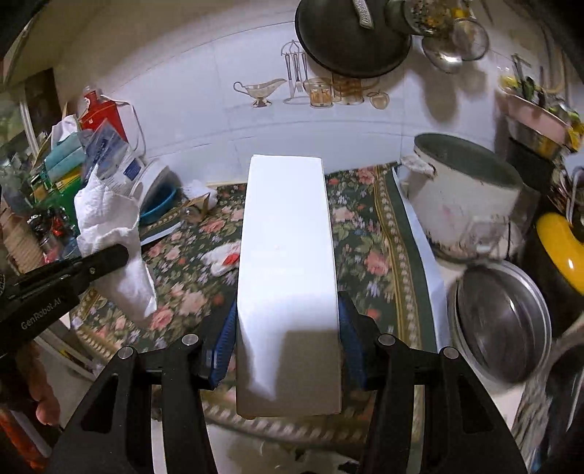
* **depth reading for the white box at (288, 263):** 0.115 m
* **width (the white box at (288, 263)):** 0.050 m
